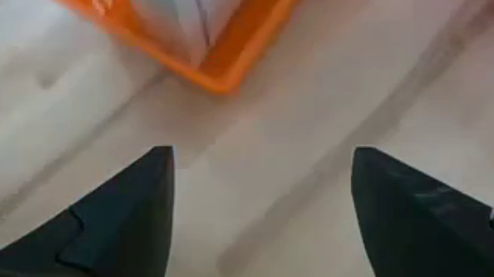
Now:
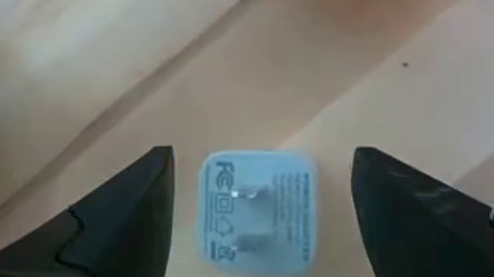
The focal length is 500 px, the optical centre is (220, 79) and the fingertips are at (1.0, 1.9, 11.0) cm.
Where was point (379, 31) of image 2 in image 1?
[198, 134]
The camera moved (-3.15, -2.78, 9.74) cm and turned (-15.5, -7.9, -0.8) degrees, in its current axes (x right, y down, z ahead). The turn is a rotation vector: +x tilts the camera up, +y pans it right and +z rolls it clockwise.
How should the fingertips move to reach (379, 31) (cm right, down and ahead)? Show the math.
Match in image 1: (198, 134)
Lens distortion: small
With the camera's turn undone = (198, 134) rotated by (15.5, 7.9, 0.8) degrees = (268, -2)
Disparity in x = 268 - 379 = -111 px
Pixels from centre = 268 - 220 = 48 px
Depth = (focal length × move right - pixels from centre × move ahead) / disparity = (500 × (-3.15) - 48 × 9.74) / (-111) = (-1575 - 467.52) / (-111) = -2042.52 / (-111) = 18.4 cm
Right of the camera = (x - centre x) × depth / focal length = (379 - 220) × 18.4 / 500 = 5.9 cm
Down from the camera = (y - centre y) × depth / focal length = (31 - 79) × 18.4 / 500 = -1.8 cm
Offset = (right, down, depth) - fingertips = (5.9, -1.8, 18.4) - (1.0, 1.9, 11.0) = (4.9, -3.7, 7.4) cm
Would closing now pinch that exact spot? no
